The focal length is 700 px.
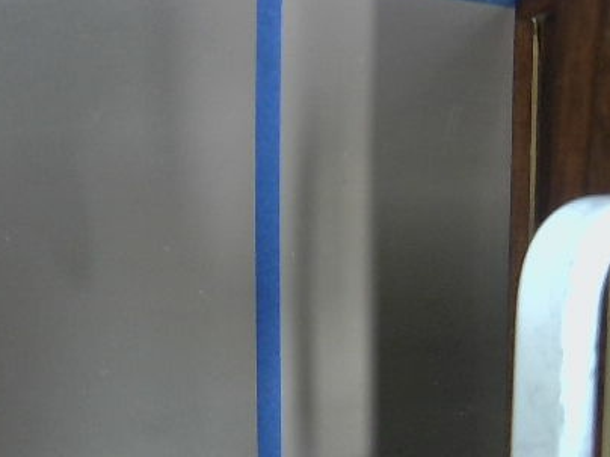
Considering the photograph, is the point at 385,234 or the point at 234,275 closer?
the point at 234,275

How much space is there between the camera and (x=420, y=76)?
292 mm

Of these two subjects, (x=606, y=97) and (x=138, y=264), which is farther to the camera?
(x=138, y=264)

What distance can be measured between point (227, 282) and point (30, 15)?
0.361 ft

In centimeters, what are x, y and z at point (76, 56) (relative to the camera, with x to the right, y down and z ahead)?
(-7.5, -5.6, 23.1)

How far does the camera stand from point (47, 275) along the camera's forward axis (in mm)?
227

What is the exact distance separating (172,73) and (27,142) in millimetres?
55

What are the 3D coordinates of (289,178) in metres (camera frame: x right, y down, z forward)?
(-0.006, -0.019, 0.266)

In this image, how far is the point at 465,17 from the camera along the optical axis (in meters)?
0.301

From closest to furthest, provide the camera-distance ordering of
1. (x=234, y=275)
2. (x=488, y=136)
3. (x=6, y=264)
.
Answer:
(x=6, y=264) → (x=234, y=275) → (x=488, y=136)

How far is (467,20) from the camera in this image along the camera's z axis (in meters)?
0.302

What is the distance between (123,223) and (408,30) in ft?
0.456

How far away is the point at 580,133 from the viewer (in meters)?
0.176

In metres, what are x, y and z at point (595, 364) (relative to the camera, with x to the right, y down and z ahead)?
(0.049, 0.023, 0.119)

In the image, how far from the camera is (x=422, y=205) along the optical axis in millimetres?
293

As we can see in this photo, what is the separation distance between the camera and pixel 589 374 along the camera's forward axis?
0.387 ft

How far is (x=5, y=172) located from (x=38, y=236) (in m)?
0.022

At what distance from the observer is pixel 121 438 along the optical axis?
0.782 feet

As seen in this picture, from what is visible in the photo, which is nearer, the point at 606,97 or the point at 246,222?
the point at 606,97

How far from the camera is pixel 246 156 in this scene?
0.258m

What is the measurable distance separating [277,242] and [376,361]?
0.066 m

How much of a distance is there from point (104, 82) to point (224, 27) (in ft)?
0.157

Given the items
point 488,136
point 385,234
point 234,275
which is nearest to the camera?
point 234,275
